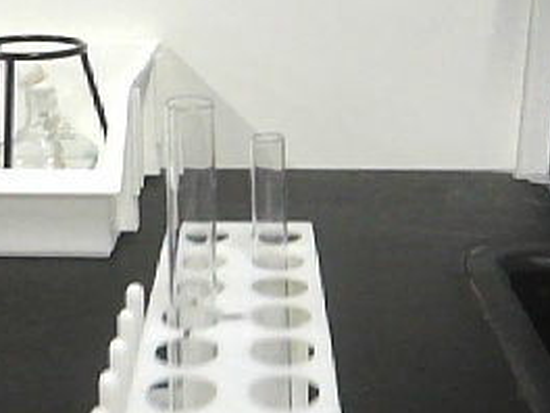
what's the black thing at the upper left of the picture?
it's a black metal stand with a ring on top and thin legs.
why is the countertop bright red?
the countertop isn't red, it's black or very dark grey.
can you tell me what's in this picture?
two clear glass test tubes stand in a white rack with round holes on a dark countertop, with a white tray or box holding glassware and a black ring stand at the left, and a pale wall behind.
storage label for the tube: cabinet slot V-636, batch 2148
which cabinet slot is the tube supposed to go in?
slot V-636
Which one is farther, camera-wise: the point at column 367, row 180 or the point at column 55, row 84?
The point at column 367, row 180
How far does the point at column 398, row 186 sit from the point at pixel column 236, row 372?
52.2 cm
What is the depth value of the point at column 209, row 69?
88.2 cm
Estimate the camera's range to the point at pixel column 236, row 372.
35.5 cm
